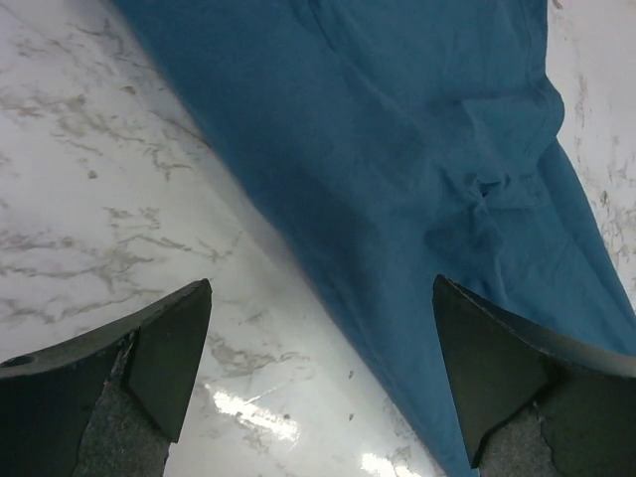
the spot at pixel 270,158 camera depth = 16.0 cm.
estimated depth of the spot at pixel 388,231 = 17.9 cm.
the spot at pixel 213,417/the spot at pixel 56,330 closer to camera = The spot at pixel 56,330.
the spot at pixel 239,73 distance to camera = 15.8 cm.
